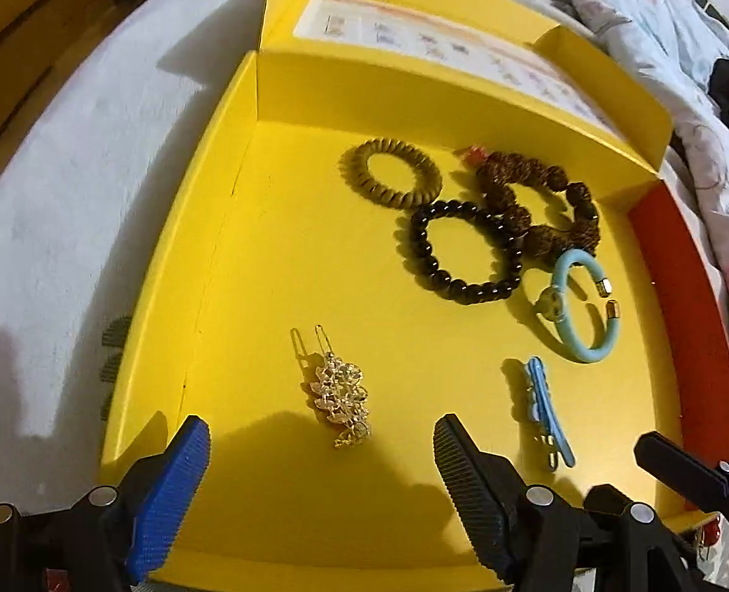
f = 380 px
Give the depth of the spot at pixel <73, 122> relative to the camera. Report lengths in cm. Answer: 20 centimeters.
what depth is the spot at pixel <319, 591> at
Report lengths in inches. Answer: 3 inches.
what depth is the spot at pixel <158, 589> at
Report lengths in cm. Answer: 11 centimeters.
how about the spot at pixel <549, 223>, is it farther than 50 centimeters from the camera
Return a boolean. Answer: False
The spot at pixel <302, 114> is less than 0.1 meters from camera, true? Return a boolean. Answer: False
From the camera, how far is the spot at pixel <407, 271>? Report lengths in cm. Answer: 19 centimeters.
